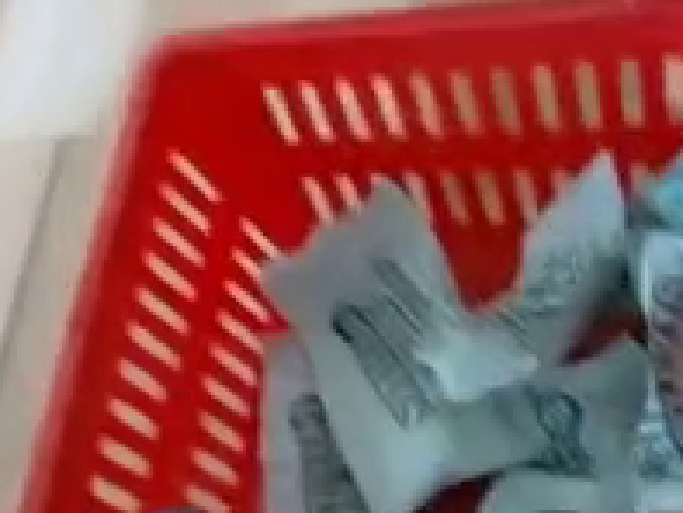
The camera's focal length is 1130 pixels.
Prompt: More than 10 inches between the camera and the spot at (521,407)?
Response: no

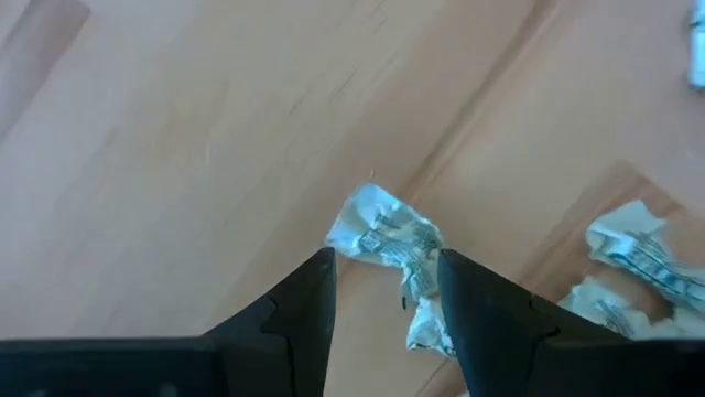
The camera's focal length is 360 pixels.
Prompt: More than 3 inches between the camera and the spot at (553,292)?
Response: yes

